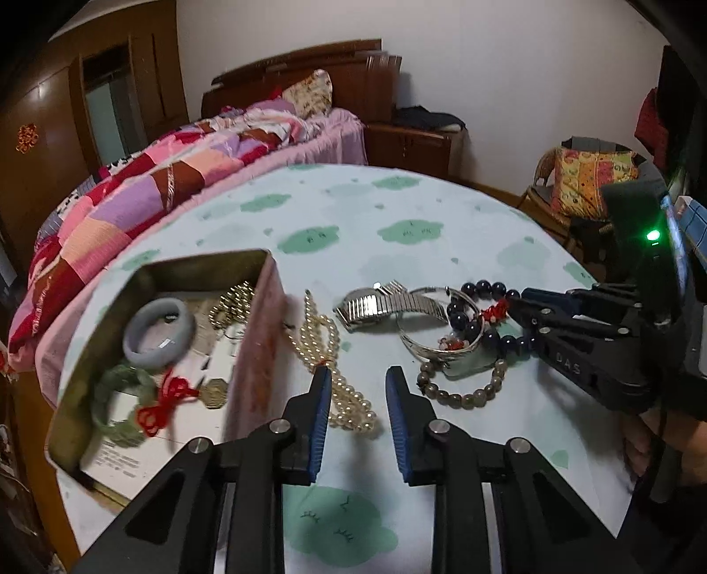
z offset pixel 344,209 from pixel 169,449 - 0.185 meters
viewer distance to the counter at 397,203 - 0.314 meters
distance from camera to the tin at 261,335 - 0.158 meters
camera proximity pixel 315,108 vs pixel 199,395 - pixel 199,395
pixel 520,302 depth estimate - 0.178 meters
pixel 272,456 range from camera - 0.063 meters
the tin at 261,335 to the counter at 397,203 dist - 0.238 meters
